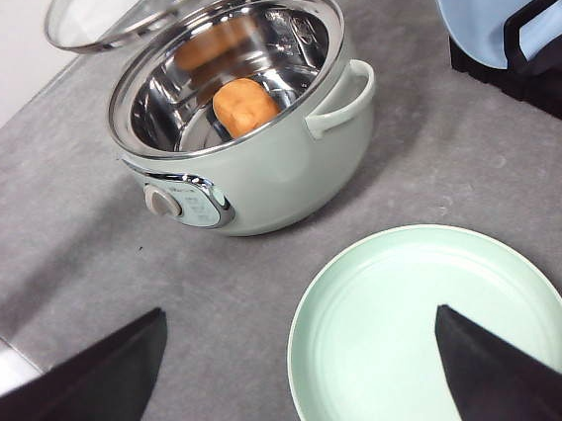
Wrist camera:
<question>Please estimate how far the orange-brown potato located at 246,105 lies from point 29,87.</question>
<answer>It comes to 59.6 cm.</answer>
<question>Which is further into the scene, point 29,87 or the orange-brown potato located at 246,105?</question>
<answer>Point 29,87.</answer>
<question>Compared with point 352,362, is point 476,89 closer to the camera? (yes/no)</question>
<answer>no</answer>
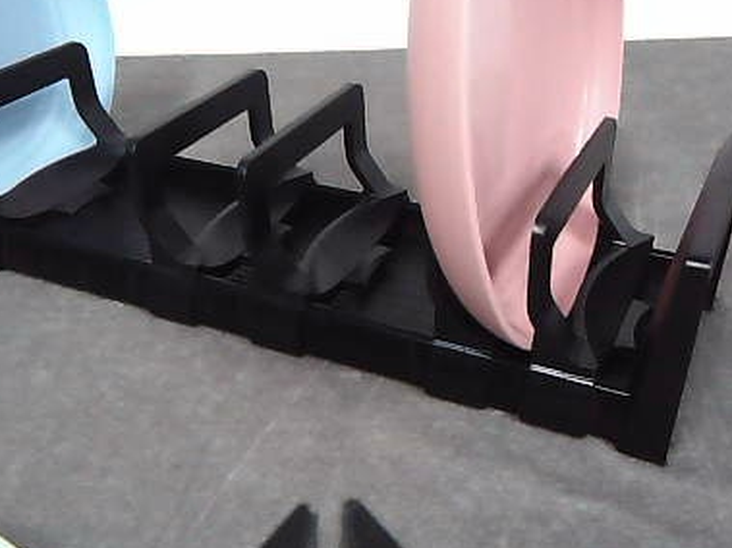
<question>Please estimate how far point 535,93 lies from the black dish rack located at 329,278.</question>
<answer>It comes to 11.6 cm.</answer>
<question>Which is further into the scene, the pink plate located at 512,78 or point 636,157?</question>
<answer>Point 636,157.</answer>
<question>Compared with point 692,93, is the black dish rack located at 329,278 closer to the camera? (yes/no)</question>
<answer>yes</answer>
